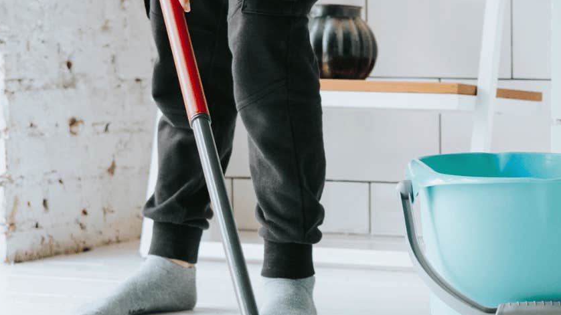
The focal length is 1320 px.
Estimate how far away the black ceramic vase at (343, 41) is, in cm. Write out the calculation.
Endpoints: (342, 4), (342, 79)
Actual size ≈ 14.2 cm
Size in pixels = 79 − 4 = 75 px
Distance = focal length × actual size / size in pixels = 1320 × 14.2 / 75 = 249.9 cm
